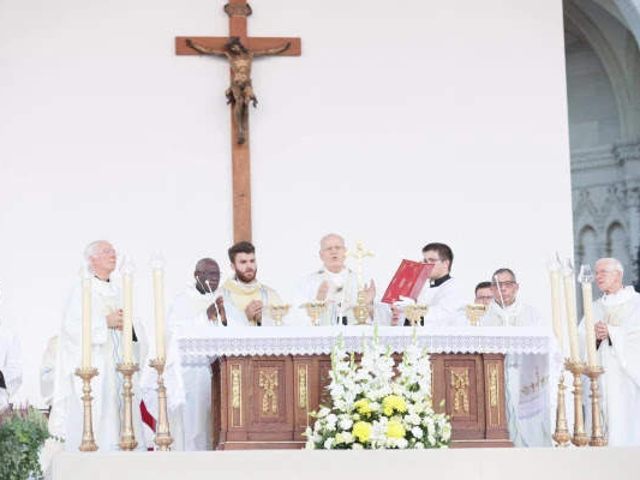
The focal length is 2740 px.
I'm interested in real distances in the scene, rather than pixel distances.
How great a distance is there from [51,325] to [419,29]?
4246 millimetres

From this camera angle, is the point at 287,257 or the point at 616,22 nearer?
the point at 287,257

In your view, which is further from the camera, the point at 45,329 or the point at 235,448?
the point at 45,329

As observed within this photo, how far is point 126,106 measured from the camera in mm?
23418

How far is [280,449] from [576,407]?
5.46 ft

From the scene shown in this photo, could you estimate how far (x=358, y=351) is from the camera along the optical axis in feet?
50.1

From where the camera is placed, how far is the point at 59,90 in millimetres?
23330

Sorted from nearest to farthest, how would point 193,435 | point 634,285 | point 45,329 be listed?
point 193,435
point 45,329
point 634,285

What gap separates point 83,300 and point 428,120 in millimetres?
9720

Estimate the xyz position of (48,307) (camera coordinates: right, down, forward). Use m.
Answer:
(-2.26, 0.56, 22.77)

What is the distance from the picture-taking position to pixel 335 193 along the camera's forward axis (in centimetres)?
2347

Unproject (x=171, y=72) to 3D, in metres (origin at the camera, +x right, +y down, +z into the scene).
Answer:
(-1.28, -1.44, 23.58)

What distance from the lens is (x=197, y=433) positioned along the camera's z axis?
17367mm

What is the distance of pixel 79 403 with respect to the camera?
1810 cm

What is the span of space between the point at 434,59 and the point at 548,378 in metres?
8.59

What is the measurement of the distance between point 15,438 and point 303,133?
27.3ft

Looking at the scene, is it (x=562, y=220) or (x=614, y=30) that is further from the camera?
(x=614, y=30)

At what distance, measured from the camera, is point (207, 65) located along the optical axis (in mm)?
23653

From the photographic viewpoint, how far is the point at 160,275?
1474 centimetres

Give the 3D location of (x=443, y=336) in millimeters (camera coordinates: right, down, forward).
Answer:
(691, 540, 15293)

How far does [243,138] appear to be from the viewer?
2322cm

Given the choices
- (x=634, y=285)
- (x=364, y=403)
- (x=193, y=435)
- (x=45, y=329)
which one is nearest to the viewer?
(x=364, y=403)

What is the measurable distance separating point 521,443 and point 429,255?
1.44 m
